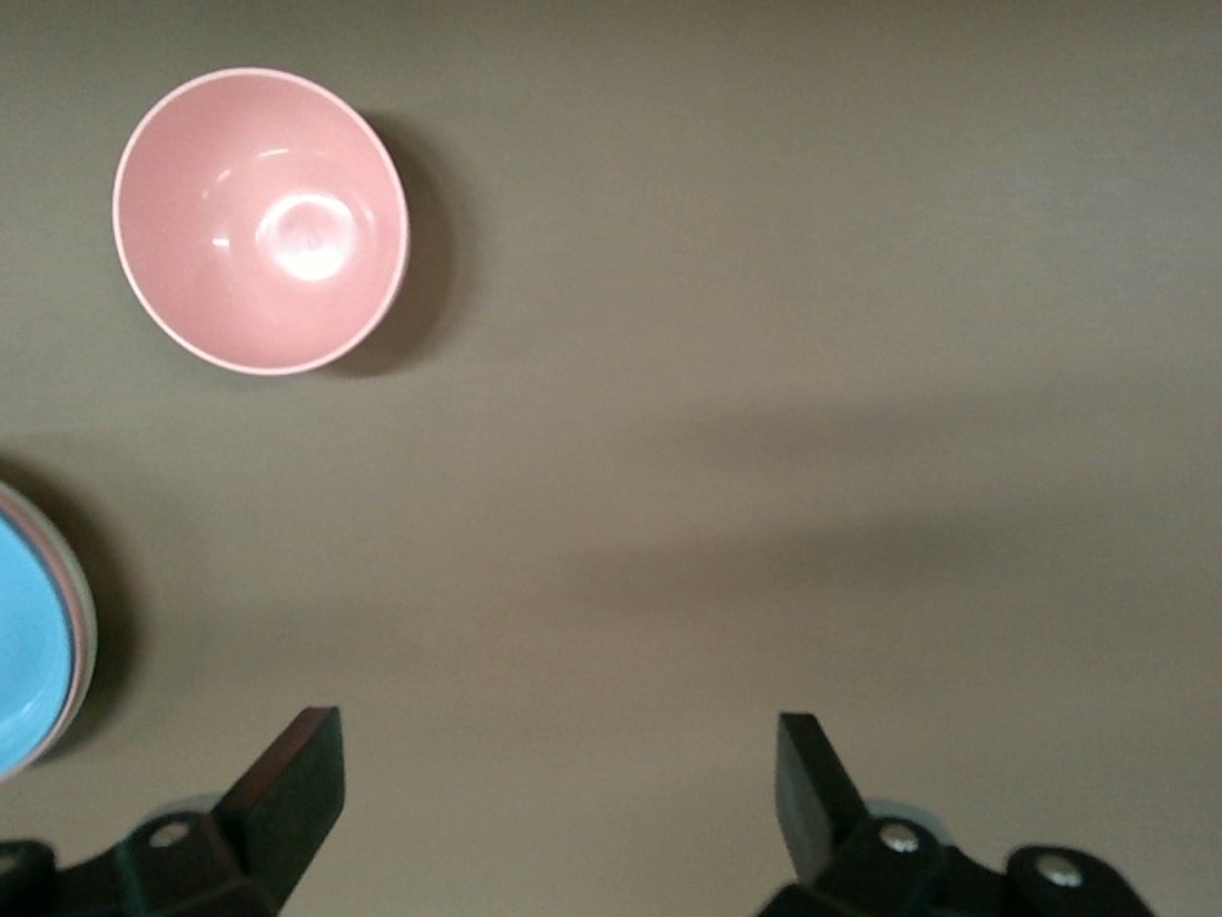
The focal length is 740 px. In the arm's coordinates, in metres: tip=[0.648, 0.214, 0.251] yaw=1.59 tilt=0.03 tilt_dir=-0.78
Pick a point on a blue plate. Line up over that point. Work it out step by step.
Blue plate: at (35, 631)
Spot straight below the gripper: (601, 507)
Gap right in the picture: about -0.321 m
Gap up in the picture: about -0.067 m
Picture right, in the arm's axes = (cos(yaw), sin(yaw)) = (cos(1.59), sin(1.59)) = (-0.019, 1.000)
Picture up, in the arm's axes = (-sin(yaw), cos(yaw)) = (-1.000, -0.019)
Move = gap right * picture right + gap up * picture up = -0.321 * (-0.019, 1.000) + (-0.067) * (-1.000, -0.019) = (0.073, -0.320) m
New position = tip + move = (0.648, 0.214) + (0.073, -0.320) = (0.721, -0.106) m
Distance to move = sqrt(0.073^2 + (-0.320)^2) = 0.328 m
Lined up to begin with (within 0.02 m)? 0.328 >= 0.02, so no
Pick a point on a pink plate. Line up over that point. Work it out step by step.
Pink plate: at (260, 209)
Spot straight below the gripper: (601, 507)
Gap right in the picture: about -0.171 m
Gap up in the picture: about 0.160 m
Picture right, in the arm's axes = (cos(yaw), sin(yaw)) = (cos(1.59), sin(1.59)) = (-0.019, 1.000)
Picture up, in the arm's axes = (-sin(yaw), cos(yaw)) = (-1.000, -0.019)
Move = gap right * picture right + gap up * picture up = -0.171 * (-0.019, 1.000) + 0.160 * (-1.000, -0.019) = (-0.157, -0.174) m
New position = tip + move = (0.648, 0.214) + (-0.157, -0.174) = (0.491, 0.040) m
Distance to move = sqrt((-0.157)^2 + (-0.174)^2) = 0.234 m
Lined up to begin with (within 0.02 m)? 0.234 >= 0.02, so no
